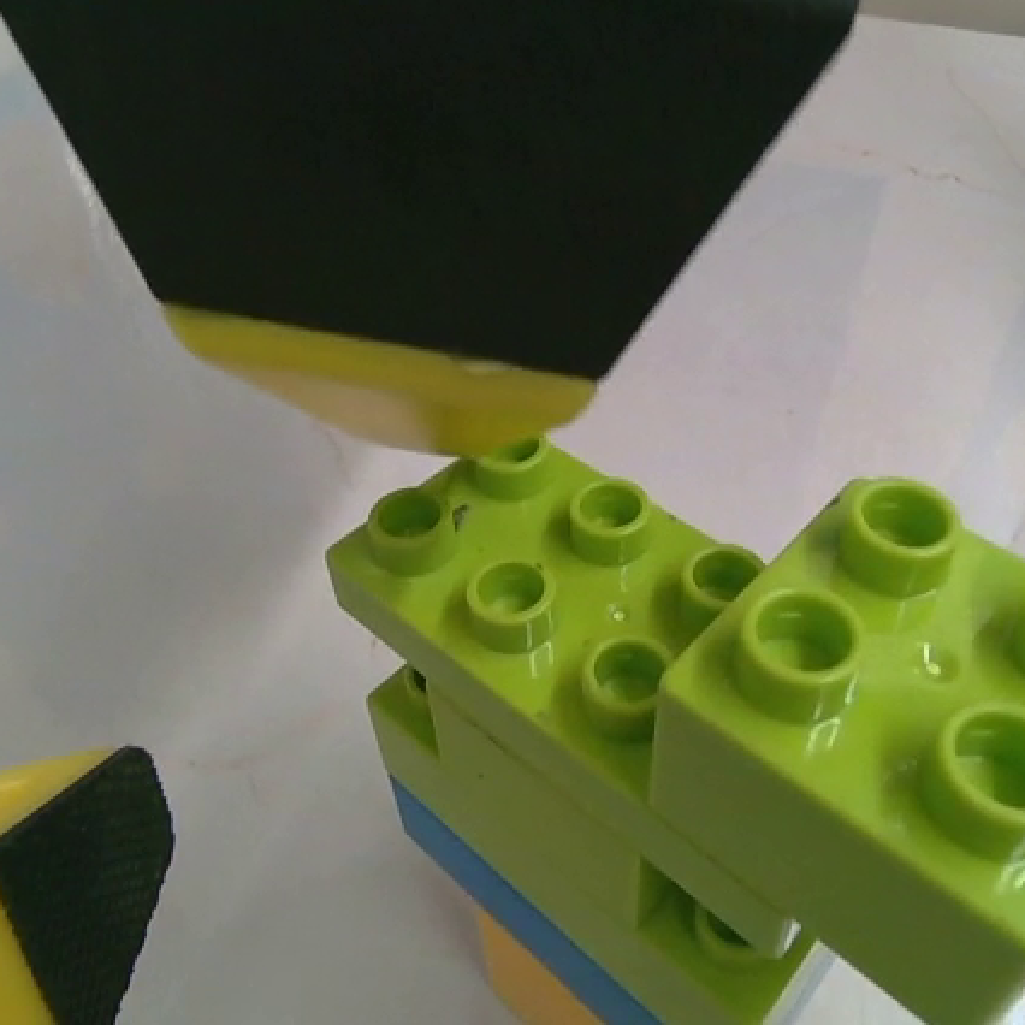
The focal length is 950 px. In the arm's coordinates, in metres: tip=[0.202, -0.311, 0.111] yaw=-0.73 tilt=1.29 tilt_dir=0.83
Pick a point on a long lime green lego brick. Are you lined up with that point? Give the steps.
Long lime green lego brick: at (525, 578)
Going straight down, the gripper lands at: (625, 798)
Offset right in the image ~ -0.010 m
Offset up in the image ~ 0.016 m
Image right, in the arm's axes = (cos(yaw), sin(yaw)) = (cos(-0.73), sin(-0.73)) = (0.745, -0.667)
Image up, in the arm's axes = (-sin(yaw), cos(yaw)) = (0.667, 0.745)
Move = offset right * image right + offset up * image up = -0.010 * (0.745, -0.667) + 0.016 * (0.667, 0.745) = (0.003, 0.019) m
Goal = tip + move = (0.202, -0.311) + (0.003, 0.019) = (0.205, -0.292) m
Distance to move = sqrt(0.003**2 + 0.019**2) = 0.019 m
Lined up (within 0.02 m)? 0.019 < 0.02, so yes
